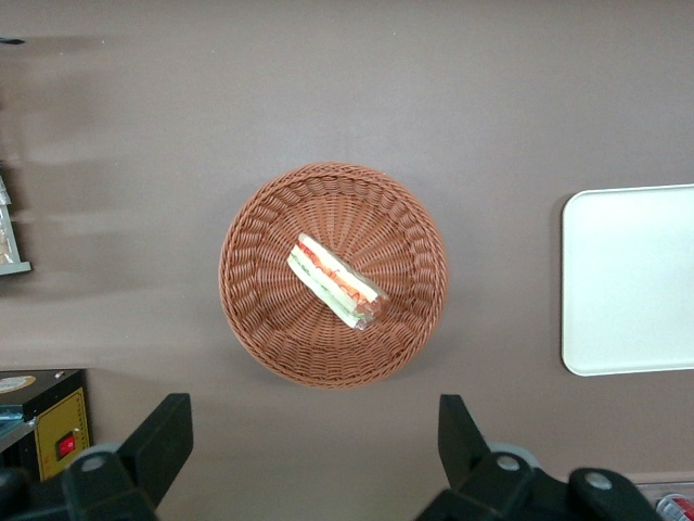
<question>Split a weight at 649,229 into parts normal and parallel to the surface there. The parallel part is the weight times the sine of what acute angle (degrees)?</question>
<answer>1</answer>
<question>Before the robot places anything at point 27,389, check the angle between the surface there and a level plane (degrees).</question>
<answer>88</answer>
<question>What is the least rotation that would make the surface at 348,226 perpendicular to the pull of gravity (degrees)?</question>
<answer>1</answer>
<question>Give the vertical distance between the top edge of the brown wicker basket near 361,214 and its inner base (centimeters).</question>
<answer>4.7</answer>
